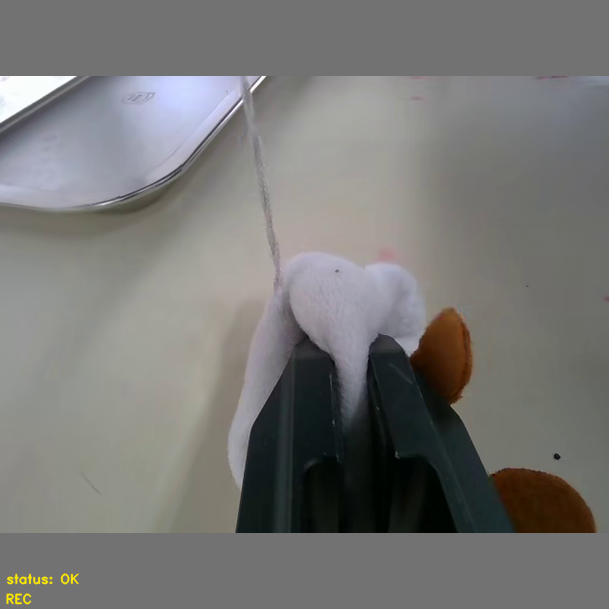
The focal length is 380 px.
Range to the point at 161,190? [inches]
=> 8.1
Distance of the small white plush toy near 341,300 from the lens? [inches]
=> 3.1
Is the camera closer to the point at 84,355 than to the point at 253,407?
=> No.
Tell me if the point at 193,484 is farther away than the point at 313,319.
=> Yes.
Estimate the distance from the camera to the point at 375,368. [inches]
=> 2.8
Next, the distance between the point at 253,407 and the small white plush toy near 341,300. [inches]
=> 1.4
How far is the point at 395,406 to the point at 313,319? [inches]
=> 1.0
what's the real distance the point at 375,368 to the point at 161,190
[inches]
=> 7.1
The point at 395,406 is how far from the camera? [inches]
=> 2.5
